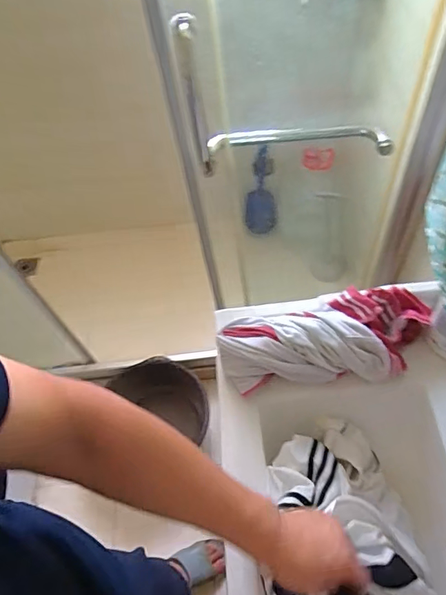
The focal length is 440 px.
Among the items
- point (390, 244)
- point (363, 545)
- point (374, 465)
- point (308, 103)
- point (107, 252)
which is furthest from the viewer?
point (107, 252)

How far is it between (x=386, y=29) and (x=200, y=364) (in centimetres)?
115.9

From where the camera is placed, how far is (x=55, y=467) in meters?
0.393

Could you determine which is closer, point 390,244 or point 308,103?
point 390,244

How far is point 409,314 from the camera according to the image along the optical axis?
2.382 ft

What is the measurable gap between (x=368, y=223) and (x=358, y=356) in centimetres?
109.4

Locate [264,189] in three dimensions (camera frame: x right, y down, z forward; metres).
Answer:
(0.173, -0.441, 1.774)

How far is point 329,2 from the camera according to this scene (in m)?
1.116

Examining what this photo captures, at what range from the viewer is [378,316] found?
2.313ft

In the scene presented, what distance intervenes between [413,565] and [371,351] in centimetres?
30.7

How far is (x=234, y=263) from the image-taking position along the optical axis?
6.787 ft

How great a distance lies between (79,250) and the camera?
1.958 metres

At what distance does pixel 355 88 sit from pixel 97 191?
122.1cm

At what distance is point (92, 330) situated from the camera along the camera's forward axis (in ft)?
5.932

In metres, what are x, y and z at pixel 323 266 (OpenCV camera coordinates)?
(0.443, -0.139, 1.889)

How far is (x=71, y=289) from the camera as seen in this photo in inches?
75.34

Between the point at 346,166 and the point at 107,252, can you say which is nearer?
the point at 346,166

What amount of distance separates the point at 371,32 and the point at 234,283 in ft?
3.995

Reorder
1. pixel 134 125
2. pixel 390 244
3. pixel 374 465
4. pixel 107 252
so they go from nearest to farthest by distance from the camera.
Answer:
pixel 374 465
pixel 390 244
pixel 134 125
pixel 107 252

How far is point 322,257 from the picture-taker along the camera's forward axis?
73.57 inches

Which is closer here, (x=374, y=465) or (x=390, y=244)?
(x=374, y=465)

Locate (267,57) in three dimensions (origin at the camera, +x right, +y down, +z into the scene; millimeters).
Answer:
(137, -726, 1312)

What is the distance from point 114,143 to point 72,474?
162.5 centimetres
